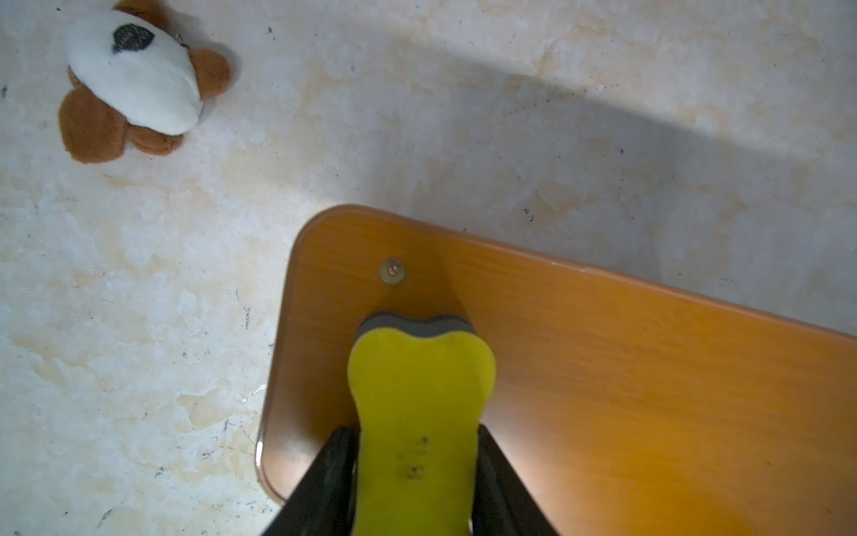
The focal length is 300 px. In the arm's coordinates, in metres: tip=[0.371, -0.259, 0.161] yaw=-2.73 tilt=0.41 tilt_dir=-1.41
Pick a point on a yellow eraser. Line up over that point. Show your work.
Yellow eraser: pixel (420, 384)
Going straight down, the gripper lands at: (414, 438)
Gap right in the image ≈ -0.001 m
Gap up in the image ≈ 0.025 m
Image right, in the arm's axes = (cos(yaw), sin(yaw)) = (cos(-2.73), sin(-2.73)) = (-0.916, -0.400)
Image up, in the arm's axes = (-sin(yaw), cos(yaw)) = (0.400, -0.916)
Move = gap right * image right + gap up * image up = -0.001 * (-0.916, -0.400) + 0.025 * (0.400, -0.916) = (0.011, -0.023) m
Goal = tip + move = (0.371, -0.259) + (0.011, -0.023) = (0.382, -0.282) m
Length of the move = sqrt(0.011^2 + (-0.023)^2) = 0.025 m
Lined up before the move (within 0.02 m)? 0.025 >= 0.02, so no
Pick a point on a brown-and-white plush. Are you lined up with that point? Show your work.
Brown-and-white plush: pixel (133, 80)
Going straight down, the gripper lands at: (414, 438)
Gap right in the image ≈ -0.157 m
Gap up in the image ≈ 0.152 m
Image right, in the arm's axes = (cos(yaw), sin(yaw)) = (cos(-2.73), sin(-2.73)) = (-0.916, -0.400)
Image up, in the arm's axes = (-sin(yaw), cos(yaw)) = (0.400, -0.916)
Move = gap right * image right + gap up * image up = -0.157 * (-0.916, -0.400) + 0.152 * (0.400, -0.916) = (0.205, -0.076) m
Goal = tip + move = (0.371, -0.259) + (0.205, -0.076) = (0.576, -0.335) m
Length of the move = sqrt(0.205^2 + (-0.076)^2) = 0.219 m
Lined up (within 0.02 m)? 0.219 >= 0.02, so no
